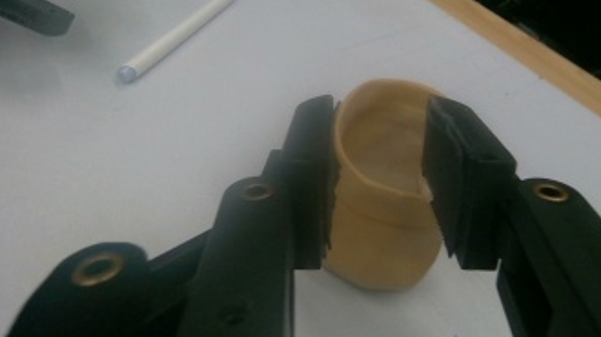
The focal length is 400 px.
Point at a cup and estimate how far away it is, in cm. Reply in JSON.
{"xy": [385, 232], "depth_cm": 16.9}
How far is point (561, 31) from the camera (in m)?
1.636
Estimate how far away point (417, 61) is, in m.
0.363
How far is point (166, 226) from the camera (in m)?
0.210
